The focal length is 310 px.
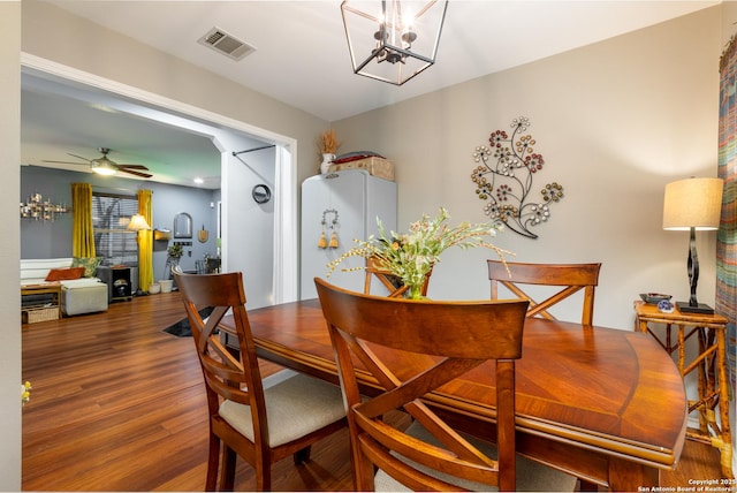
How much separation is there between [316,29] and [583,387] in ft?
8.07

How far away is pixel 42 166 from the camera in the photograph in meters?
5.93

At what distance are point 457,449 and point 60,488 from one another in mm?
1886

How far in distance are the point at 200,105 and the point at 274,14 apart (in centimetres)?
101

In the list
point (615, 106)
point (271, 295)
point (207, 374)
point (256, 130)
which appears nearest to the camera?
point (207, 374)

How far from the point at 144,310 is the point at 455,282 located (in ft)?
17.3

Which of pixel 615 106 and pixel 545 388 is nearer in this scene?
pixel 545 388

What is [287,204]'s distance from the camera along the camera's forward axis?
3316 millimetres

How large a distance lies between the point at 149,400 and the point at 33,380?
47.2 inches

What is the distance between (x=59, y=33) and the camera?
1.90 m

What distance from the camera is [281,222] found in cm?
336

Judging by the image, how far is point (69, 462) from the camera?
5.24 ft

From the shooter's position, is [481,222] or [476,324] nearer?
[476,324]

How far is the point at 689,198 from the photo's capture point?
5.22 feet

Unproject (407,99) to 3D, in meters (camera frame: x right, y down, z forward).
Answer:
(0.39, -1.48, 3.16)

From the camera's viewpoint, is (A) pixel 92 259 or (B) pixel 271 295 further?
(A) pixel 92 259

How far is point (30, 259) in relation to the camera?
5.70 m

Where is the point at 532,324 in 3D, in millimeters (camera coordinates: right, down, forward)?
(719, 341, 1374)

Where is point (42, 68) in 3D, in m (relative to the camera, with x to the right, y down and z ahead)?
(-1.88, -1.02, 1.81)

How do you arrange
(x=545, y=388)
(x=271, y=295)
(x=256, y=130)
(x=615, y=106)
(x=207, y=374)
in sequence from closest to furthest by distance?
(x=545, y=388)
(x=207, y=374)
(x=615, y=106)
(x=256, y=130)
(x=271, y=295)

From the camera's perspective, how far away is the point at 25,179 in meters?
5.81

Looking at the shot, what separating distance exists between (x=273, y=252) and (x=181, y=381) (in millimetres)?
1504

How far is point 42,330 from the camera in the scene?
4.06 m
